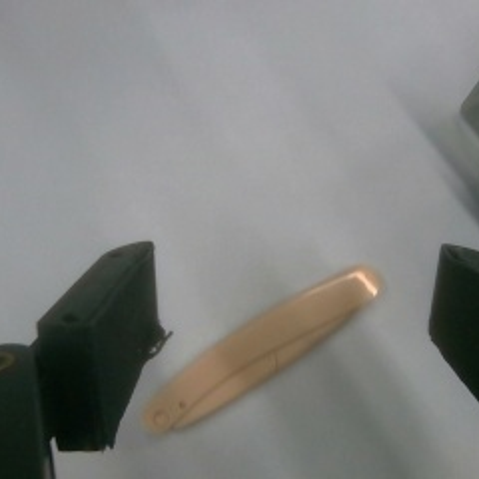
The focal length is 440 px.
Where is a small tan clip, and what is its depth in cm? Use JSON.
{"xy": [262, 346], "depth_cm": 12.9}
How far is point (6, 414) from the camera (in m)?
0.054
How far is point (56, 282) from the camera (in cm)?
14.1
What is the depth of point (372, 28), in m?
0.168
